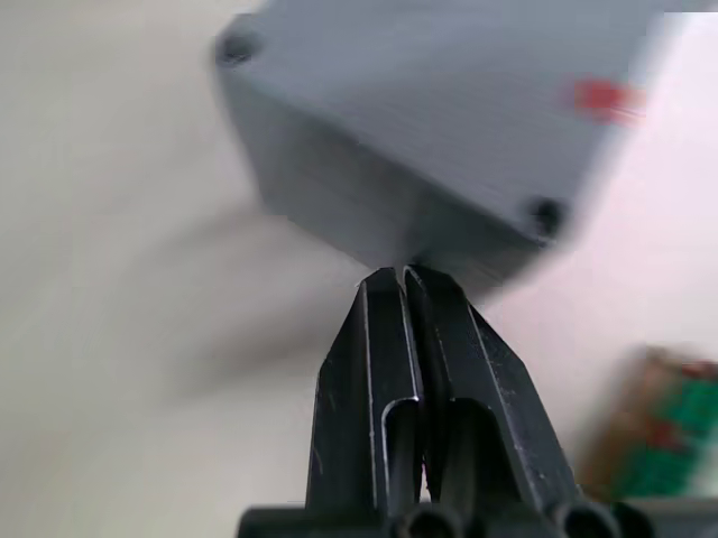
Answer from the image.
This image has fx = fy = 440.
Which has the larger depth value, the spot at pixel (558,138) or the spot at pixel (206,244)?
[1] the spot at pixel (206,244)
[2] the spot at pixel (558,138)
1
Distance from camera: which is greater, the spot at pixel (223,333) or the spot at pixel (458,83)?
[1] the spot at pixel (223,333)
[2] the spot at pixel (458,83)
1
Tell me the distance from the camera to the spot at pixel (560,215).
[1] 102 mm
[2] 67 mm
2
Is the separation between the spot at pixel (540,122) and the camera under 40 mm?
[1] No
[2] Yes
1
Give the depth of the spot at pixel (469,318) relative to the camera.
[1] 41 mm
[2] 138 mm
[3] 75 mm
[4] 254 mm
3
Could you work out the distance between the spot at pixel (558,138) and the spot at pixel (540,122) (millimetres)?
4 mm
